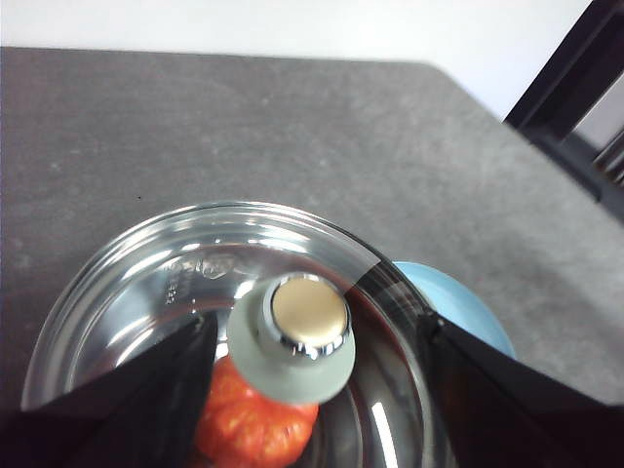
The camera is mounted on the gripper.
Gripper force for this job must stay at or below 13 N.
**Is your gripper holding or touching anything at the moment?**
It doesn't appear to be holding anything; the fingers look open over the bowl.

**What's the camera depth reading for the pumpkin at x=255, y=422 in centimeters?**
26.3 centimeters

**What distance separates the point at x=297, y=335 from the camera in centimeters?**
20.8 centimeters

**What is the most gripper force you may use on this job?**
The most gripper force I may use is 13 N.

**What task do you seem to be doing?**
Picking from or placing into a metal bowl

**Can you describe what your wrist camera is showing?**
A shiny metal bowl on a dark grey table holds a red-orange pumpkin-like item and a pale round object with a gold-coloured top, with a blue round item behind the bowl and dark gripper fingers in the foreground.

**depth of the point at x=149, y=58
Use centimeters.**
65.5 centimeters

